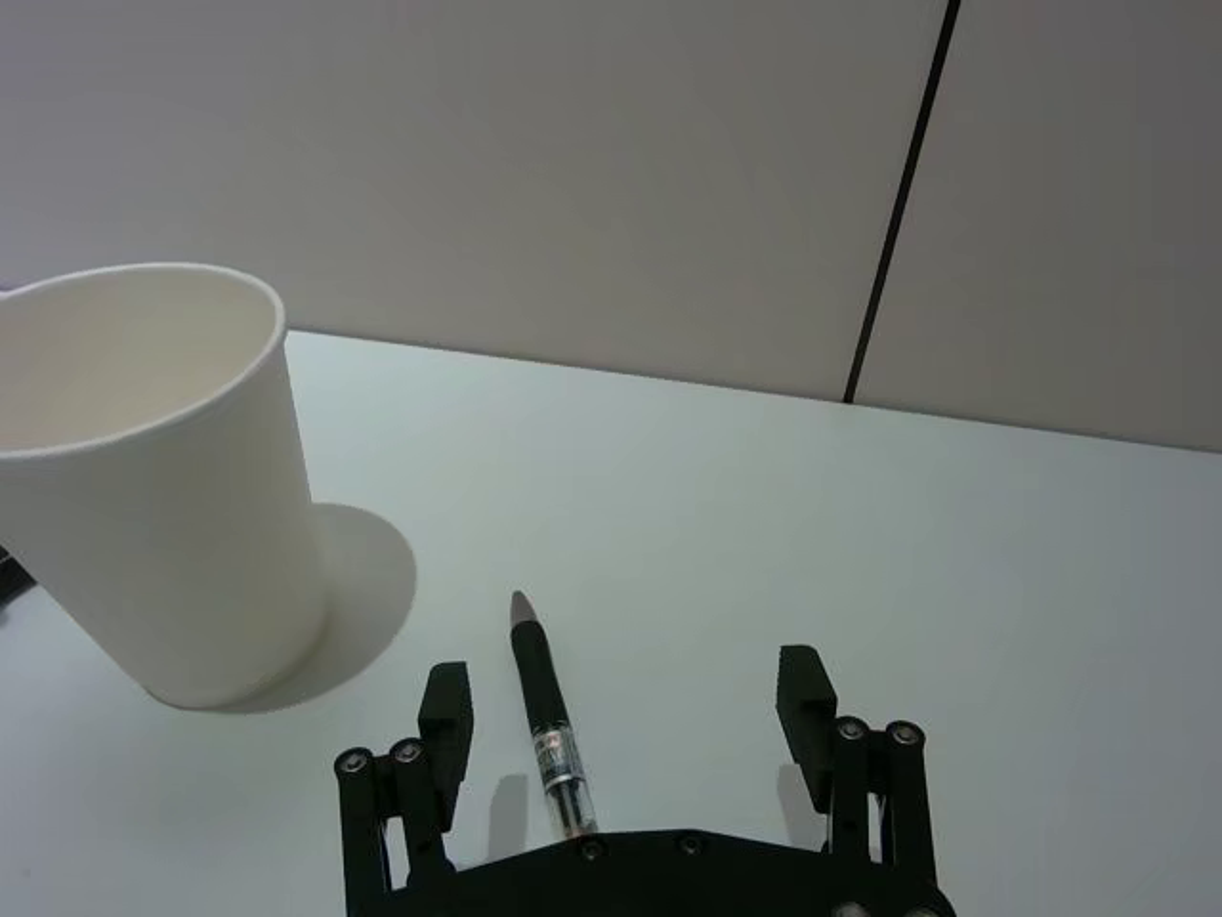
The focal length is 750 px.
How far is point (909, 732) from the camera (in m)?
0.146
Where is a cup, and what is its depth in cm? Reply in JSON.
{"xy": [155, 488], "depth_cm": 17.0}
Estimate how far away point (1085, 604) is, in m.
0.271
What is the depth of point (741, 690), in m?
0.247
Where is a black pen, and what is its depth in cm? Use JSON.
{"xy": [566, 791], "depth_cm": 21.1}
